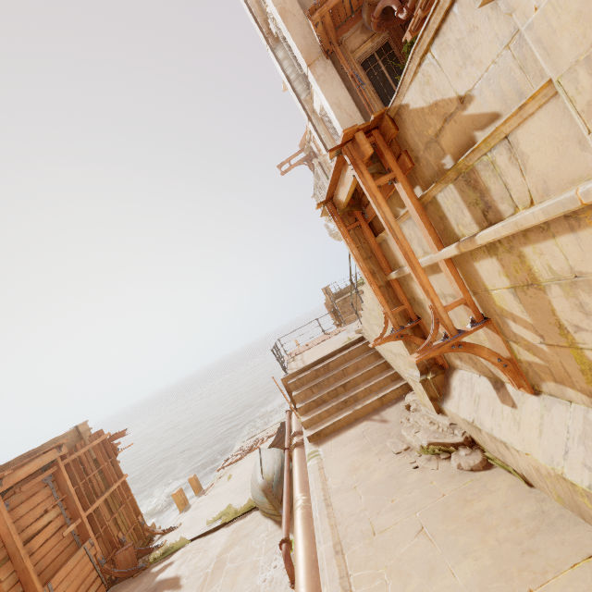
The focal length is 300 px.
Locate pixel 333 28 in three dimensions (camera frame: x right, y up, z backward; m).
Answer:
(1.08, 7.75, -8.57)

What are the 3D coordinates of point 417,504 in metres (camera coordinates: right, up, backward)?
(1.63, -2.80, -3.98)

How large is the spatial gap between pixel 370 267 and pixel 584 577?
168 inches

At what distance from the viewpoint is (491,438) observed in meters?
3.83

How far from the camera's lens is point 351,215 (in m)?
5.41

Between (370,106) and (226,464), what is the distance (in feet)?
69.0

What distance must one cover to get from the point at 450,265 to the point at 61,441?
1282cm

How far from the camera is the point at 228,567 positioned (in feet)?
24.4

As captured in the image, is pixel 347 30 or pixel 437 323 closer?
pixel 437 323

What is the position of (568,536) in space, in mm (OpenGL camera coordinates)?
(2549, -2246, -2770)

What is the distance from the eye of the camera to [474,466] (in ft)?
13.3

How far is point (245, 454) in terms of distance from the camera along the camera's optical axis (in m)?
19.8

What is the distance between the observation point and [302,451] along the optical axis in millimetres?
8930

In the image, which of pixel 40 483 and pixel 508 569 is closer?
pixel 508 569

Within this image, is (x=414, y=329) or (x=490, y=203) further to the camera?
(x=414, y=329)

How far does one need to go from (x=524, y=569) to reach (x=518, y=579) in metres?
0.11

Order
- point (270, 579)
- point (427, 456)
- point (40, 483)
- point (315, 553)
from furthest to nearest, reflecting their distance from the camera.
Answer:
1. point (40, 483)
2. point (270, 579)
3. point (315, 553)
4. point (427, 456)

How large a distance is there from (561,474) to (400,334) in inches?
103

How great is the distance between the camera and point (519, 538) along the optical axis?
9.70 feet

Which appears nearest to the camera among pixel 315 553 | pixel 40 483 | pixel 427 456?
pixel 427 456

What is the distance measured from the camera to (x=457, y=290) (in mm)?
3459

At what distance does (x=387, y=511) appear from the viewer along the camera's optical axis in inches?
162

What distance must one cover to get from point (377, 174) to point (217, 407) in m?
60.6
